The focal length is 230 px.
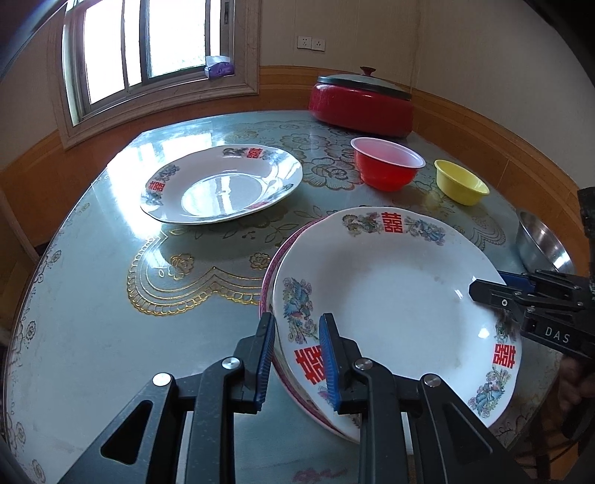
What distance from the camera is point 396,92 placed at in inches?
17.61

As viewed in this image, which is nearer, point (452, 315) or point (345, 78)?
point (452, 315)

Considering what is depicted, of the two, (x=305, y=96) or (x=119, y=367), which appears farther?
(x=305, y=96)

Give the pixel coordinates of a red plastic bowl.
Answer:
(387, 162)

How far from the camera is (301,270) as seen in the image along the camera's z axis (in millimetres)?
153

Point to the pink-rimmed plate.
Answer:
[269, 272]

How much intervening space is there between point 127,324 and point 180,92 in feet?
4.543

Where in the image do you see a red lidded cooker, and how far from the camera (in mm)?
[363,101], 462 mm

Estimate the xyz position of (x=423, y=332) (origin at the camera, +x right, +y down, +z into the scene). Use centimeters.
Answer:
(9.7, 5.5, 14.9)

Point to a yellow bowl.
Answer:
(461, 182)

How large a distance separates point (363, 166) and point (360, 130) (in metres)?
0.317

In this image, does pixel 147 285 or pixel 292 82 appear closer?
pixel 147 285

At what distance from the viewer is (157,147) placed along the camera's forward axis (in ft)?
1.442

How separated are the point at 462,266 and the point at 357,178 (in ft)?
0.721

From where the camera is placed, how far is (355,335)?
148 millimetres

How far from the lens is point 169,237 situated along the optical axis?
0.224 meters

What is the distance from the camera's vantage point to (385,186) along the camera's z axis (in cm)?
29.7

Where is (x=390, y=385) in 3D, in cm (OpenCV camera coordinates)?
(3.2, 4.3, 6.5)

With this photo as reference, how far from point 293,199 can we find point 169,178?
170 mm

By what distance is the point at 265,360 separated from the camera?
0.086 meters

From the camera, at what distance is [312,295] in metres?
0.148
